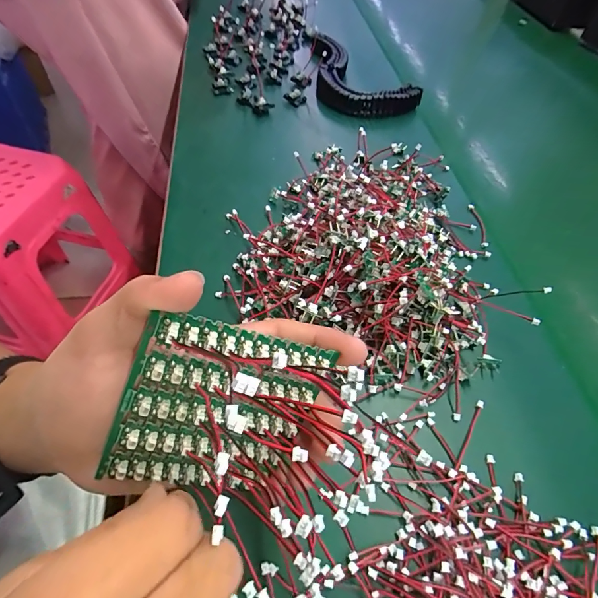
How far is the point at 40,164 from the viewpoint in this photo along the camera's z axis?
31.03 inches

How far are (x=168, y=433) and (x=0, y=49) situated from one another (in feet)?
5.453

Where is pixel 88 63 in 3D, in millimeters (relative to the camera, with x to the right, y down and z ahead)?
(-336, -377, 608)

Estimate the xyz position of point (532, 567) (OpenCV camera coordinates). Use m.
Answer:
(0.122, 0.140, 0.198)

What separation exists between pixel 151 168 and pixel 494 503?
805 mm

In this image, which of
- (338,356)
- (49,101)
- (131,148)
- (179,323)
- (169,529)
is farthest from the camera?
(49,101)

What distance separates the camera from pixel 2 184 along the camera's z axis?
2.470ft

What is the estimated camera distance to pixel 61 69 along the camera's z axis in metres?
0.629

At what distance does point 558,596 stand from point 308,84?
0.551 m

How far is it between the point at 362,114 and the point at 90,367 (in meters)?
0.432

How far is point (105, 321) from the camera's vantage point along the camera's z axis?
14.8 centimetres

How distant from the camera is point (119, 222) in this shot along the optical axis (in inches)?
42.67

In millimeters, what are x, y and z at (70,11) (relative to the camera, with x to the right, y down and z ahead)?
(-326, -410, 543)

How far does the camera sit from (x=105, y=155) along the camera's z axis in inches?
38.19

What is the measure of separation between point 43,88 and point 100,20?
1.629 meters

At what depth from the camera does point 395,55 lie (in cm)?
62.6

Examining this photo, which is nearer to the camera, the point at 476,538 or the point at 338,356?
the point at 338,356

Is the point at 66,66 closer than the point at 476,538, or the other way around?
the point at 476,538

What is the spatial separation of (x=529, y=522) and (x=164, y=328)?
8.78 inches

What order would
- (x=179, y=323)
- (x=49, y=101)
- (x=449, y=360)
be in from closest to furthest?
(x=179, y=323) → (x=449, y=360) → (x=49, y=101)

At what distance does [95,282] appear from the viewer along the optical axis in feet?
4.251

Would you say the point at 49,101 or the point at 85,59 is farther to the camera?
the point at 49,101

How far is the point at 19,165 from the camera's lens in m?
0.784
